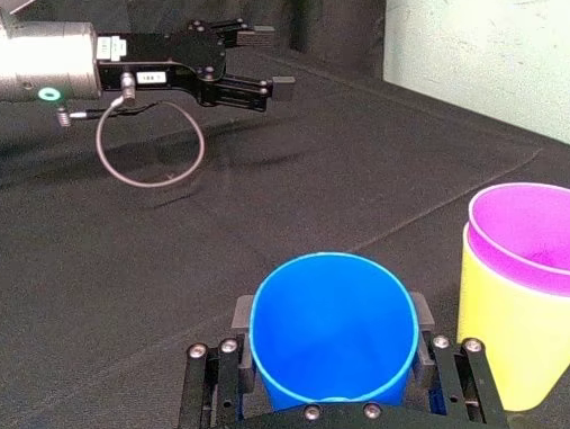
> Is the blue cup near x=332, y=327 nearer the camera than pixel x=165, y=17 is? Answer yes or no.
Yes
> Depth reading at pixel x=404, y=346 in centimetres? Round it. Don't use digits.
Seventeen centimetres
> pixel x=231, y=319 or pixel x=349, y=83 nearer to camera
Pixel x=231, y=319
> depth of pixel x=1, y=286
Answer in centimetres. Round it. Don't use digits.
Thirty centimetres
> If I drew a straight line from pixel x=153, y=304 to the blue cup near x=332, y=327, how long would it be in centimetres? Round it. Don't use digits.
Thirteen centimetres
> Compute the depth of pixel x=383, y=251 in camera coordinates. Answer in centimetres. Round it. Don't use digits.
Thirty-one centimetres
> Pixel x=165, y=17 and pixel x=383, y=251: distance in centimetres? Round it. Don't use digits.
Sixty-two centimetres
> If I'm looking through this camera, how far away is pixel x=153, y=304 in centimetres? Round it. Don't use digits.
Twenty-eight centimetres
